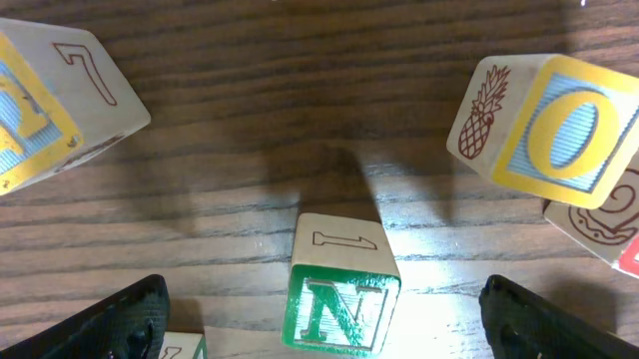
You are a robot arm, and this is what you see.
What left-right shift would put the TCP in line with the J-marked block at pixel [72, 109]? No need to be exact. left 6 cm
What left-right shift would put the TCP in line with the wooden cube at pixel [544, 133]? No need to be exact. right 5 cm
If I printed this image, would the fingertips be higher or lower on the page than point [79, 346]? higher
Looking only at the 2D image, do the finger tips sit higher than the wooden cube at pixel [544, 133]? no
